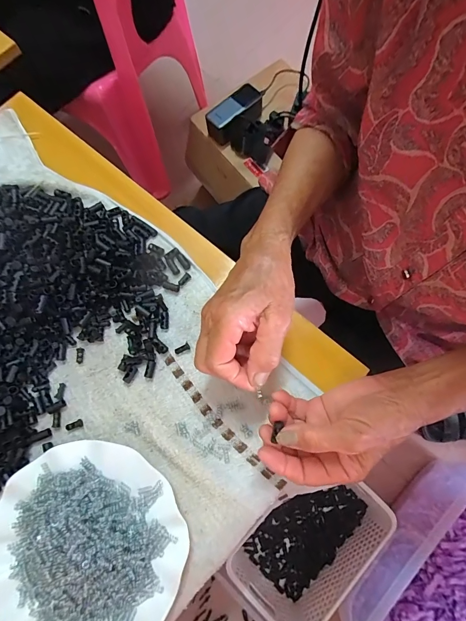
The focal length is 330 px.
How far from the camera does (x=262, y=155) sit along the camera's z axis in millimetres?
776

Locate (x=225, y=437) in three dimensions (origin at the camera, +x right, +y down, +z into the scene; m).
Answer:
(-0.008, 0.132, 0.336)

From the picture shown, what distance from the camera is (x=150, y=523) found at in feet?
0.99

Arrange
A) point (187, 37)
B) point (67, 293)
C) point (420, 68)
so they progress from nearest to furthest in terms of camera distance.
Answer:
point (420, 68)
point (67, 293)
point (187, 37)

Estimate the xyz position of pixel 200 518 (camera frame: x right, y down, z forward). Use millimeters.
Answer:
(-32, 205, 313)

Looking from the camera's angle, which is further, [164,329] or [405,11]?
[164,329]

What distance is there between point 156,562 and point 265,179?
0.47 metres

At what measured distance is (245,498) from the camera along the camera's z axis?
0.31m

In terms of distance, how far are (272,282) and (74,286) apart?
223 mm

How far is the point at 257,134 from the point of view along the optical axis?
73.3cm

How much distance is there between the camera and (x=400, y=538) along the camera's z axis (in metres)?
0.65

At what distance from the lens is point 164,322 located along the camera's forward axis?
37.3 cm

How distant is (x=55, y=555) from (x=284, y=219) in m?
0.35

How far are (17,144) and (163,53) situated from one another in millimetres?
548

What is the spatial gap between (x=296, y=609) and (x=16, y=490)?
2.146 feet

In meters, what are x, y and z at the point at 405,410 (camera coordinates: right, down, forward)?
(0.141, 0.083, 0.265)

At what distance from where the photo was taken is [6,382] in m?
0.35

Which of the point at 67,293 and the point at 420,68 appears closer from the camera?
the point at 420,68

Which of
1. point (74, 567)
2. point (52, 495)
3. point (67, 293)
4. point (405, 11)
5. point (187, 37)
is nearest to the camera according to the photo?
point (405, 11)

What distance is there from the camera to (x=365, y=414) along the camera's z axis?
0.856ft

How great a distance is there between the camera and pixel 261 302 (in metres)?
0.27

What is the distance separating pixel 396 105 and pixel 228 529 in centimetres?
39.1

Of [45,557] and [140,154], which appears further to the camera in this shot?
[140,154]
